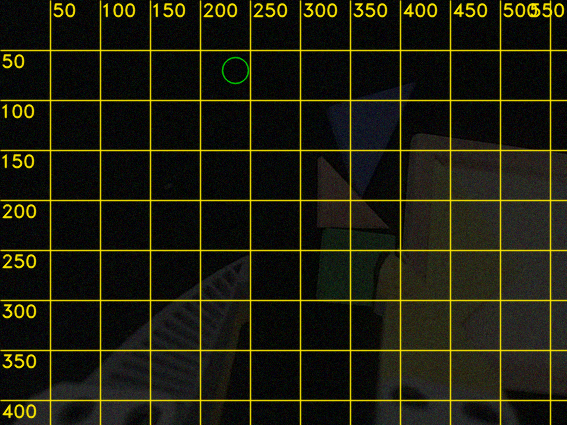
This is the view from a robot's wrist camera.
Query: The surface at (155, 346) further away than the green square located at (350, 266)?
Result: no
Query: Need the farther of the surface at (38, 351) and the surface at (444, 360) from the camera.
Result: the surface at (38, 351)
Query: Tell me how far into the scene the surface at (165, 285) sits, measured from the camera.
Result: ~189 millimetres
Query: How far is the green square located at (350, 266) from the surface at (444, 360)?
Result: ~105 millimetres
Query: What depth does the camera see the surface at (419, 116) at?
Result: ~209 millimetres
